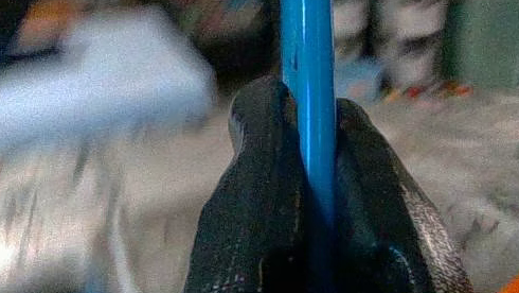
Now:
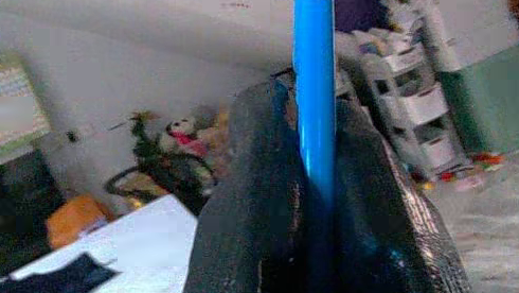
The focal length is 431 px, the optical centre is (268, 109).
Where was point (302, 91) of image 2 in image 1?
moved
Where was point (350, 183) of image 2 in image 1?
on the gripper
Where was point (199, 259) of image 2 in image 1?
on the gripper
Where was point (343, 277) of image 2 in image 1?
on the gripper
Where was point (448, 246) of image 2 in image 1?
on the gripper
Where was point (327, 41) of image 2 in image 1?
on the gripper
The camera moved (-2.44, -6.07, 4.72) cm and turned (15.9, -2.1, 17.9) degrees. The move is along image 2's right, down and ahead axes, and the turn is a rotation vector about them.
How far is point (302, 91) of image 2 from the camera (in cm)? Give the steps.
Same point in image 1: it moved, so can't triangulate
Depth by eye ≈ 7.5 cm
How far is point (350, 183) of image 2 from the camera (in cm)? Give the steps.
Same point in image 1: it moves with the camera, so can't triangulate
Depth by eye ≈ 6.7 cm
